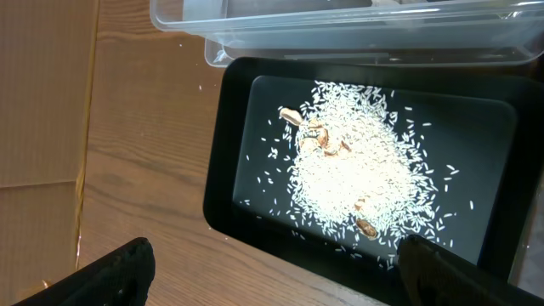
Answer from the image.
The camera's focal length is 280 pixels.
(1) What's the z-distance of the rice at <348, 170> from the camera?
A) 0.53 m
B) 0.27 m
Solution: B)
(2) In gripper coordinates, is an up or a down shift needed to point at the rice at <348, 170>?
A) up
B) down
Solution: B)
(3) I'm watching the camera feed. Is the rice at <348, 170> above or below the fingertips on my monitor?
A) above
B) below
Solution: A)
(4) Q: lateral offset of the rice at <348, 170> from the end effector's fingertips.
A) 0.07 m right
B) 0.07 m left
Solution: A)
